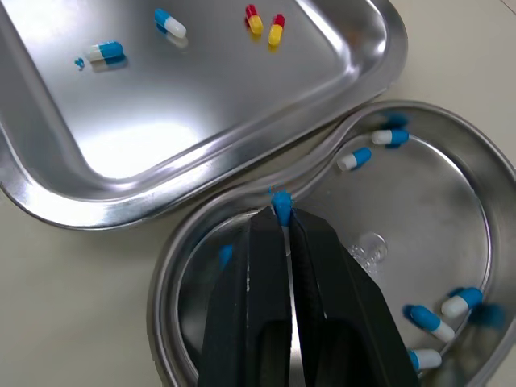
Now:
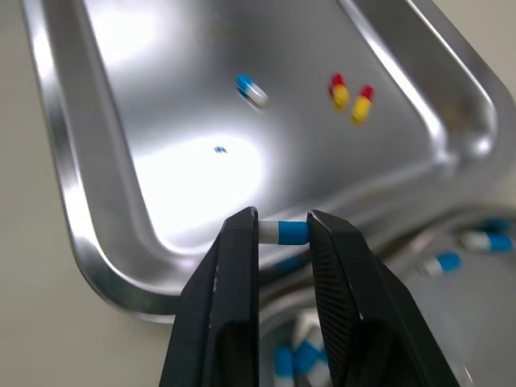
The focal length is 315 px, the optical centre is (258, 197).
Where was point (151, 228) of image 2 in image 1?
[82, 159]
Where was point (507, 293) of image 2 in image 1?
[410, 177]
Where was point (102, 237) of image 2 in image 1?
[28, 162]
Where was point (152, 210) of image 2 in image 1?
[81, 143]
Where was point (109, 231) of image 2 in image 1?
[35, 158]
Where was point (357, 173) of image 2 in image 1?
[278, 93]
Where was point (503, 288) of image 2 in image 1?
[407, 173]
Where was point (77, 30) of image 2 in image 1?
out of view
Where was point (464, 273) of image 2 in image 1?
[376, 166]
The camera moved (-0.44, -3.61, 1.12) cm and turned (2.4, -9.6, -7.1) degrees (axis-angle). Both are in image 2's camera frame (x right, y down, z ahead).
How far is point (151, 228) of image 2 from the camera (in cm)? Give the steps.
Same point in image 1: (82, 159)
Lens distortion: small
With the camera's turn undone = (82, 159) rotated by (-2.4, 9.6, 7.1) degrees = (151, 158)
Shift in y = 158 - 228 = -70 px
Pixels from centre = 158 - 197 = -39 px
Depth = (focal length × move down - pixels from centre × move ahead) / shift = (315 × (-3.61) - (-39) × 1.12) / (-70) = (-1137.15 - (-43.68)) / (-70) = -1093.47 / (-70) = 15.6 cm
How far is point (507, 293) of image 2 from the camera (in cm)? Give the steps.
Same point in image 1: (410, 177)
Lens distortion: small
With the camera's turn undone = (410, 177) rotated by (-2.4, 9.6, 7.1) degrees = (482, 213)
Shift in y = 213 - 293 = -80 px
Pixels from centre = 213 - 197 = 16 px
Depth = (focal length × move down - pixels from centre × move ahead) / shift = (315 × (-3.61) - 16 × 1.12) / (-80) = (-1137.15 - 17.92) / (-80) = -1155.07 / (-80) = 14.4 cm
